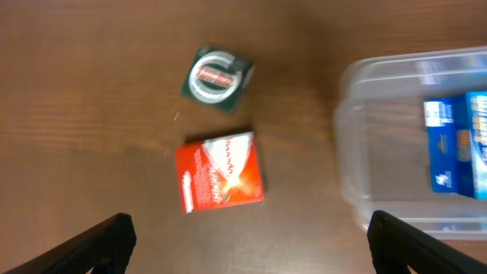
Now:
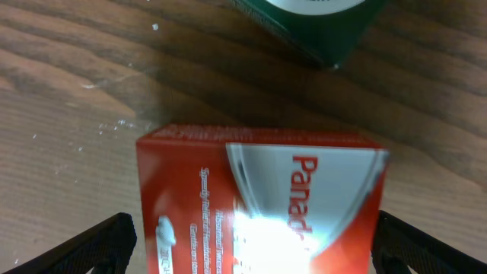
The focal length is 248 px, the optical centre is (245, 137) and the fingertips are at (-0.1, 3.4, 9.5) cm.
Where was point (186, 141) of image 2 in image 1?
[188, 146]
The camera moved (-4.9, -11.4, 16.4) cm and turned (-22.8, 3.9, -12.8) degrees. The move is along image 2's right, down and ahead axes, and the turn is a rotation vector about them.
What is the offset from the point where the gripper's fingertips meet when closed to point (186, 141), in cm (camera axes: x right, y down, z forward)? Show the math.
Same point in image 1: (188, 146)
Lens distortion: small
Without the rotation = (188, 146) rotated by (22.8, -3.9, 12.8) degrees = (176, 26)
Parallax in y = 26 - 141 = -115 px
Pixels from centre = 26 - 137 = -111 px
Depth = (focal length * move down - pixels from centre * move ahead) / parallax = (248 * (-11.4) - (-111) * 16.4) / (-115) = (-2827.2 - (-1820.4)) / (-115) = -1006.8 / (-115) = 8.8 cm
Right of the camera = (x - centre x) * depth / focal length = (186 - 245) * 8.8 / 248 = -2.1 cm
Down from the camera = (y - centre y) * depth / focal length = (141 - 137) * 8.8 / 248 = 0.1 cm
Offset = (right, down, depth) - fingertips = (-2.1, 0.1, 8.8) - (-0.1, 3.4, 9.5) = (-2.0, -3.3, -0.7) cm
If I closed now, would that point be between the fingertips? no
